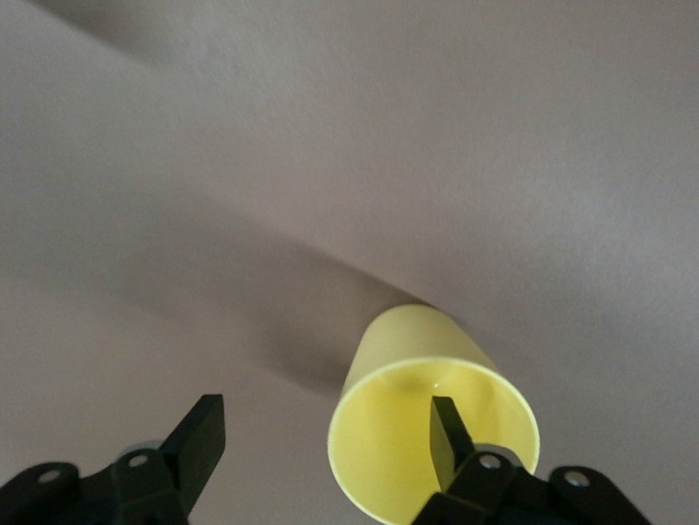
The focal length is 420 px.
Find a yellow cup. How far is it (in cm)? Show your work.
Location: (413, 358)
Edges: (328, 446), (499, 375)
Span in the image = √((499 − 328)² + (446 − 375)²) = 185 px
Physical span ≈ 6.4 cm
Depth = focal length × physical span ÷ span in the image = 420 × 6.4 ÷ 185 = 14.5 cm
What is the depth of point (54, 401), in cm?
25.0
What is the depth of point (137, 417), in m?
0.251
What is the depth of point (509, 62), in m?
0.193
